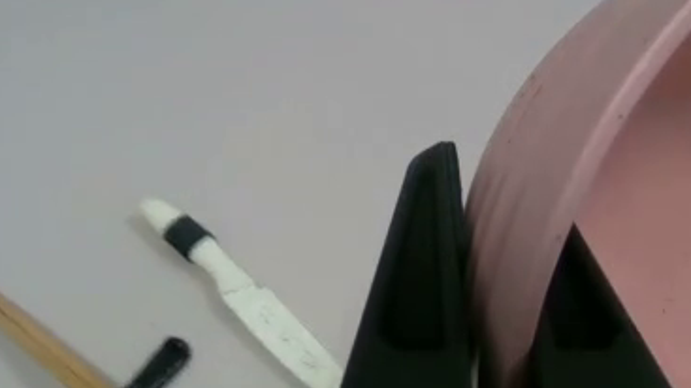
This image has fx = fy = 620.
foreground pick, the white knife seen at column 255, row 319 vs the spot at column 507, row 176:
the spot at column 507, row 176
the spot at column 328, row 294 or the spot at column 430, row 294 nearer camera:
the spot at column 430, row 294
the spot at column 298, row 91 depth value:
57.6cm
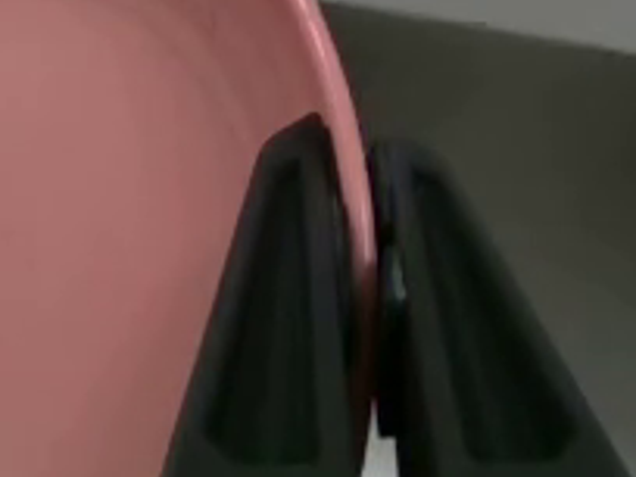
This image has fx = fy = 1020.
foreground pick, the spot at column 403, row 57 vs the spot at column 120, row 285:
the spot at column 120, row 285
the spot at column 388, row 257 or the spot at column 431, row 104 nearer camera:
the spot at column 388, row 257
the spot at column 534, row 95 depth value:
78.7cm
